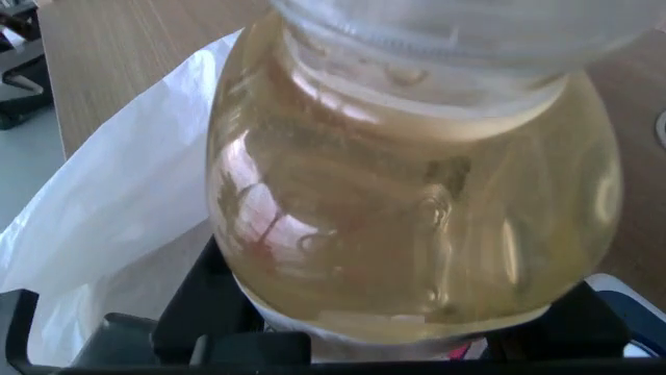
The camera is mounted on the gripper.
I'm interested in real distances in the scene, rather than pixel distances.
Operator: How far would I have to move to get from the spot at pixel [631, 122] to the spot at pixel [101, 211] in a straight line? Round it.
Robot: 0.38m.
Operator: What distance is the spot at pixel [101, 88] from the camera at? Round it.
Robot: 0.36m.
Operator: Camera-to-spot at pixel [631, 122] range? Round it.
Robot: 0.26m.
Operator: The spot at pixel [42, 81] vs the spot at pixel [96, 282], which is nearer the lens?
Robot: The spot at pixel [96, 282].
